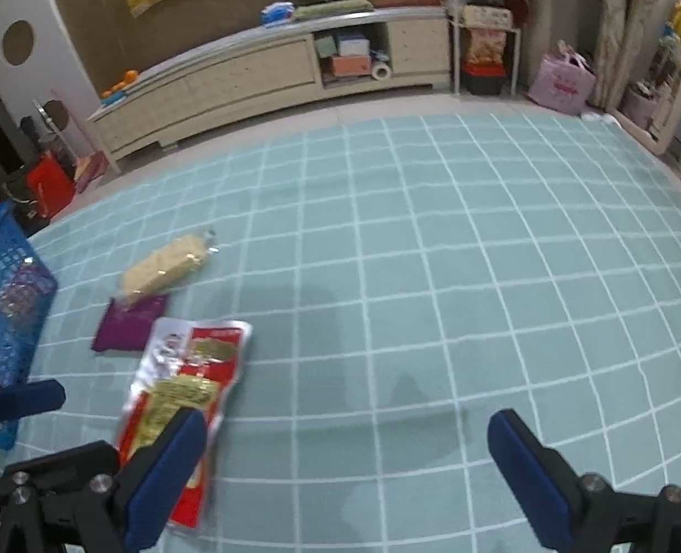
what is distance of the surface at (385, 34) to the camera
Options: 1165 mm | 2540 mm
1165 mm
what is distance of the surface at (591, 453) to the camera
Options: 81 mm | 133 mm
133 mm
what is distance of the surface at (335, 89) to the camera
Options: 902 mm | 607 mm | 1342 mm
1342 mm
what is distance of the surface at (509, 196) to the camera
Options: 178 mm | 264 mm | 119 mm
264 mm
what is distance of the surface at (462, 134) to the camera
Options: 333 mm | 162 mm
333 mm
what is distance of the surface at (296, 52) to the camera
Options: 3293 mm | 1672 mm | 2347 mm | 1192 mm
1192 mm
